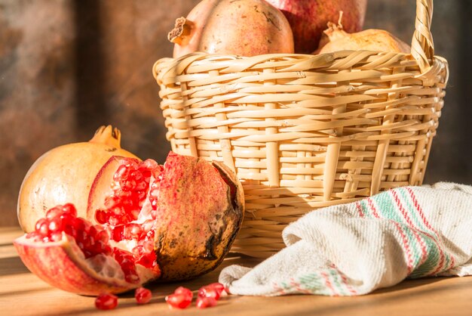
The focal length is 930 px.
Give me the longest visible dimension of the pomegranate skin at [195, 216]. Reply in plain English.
Best guess, 2.8in.
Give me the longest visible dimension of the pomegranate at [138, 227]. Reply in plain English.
Best guess, 5.4in.
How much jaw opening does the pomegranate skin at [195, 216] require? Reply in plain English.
Looks like 2.0in.
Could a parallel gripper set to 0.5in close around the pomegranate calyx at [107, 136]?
No.
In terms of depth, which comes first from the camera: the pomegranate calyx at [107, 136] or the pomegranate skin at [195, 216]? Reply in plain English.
The pomegranate skin, by the look of it.
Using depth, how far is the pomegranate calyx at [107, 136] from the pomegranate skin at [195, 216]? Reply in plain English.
Somewhere around 10.1in.
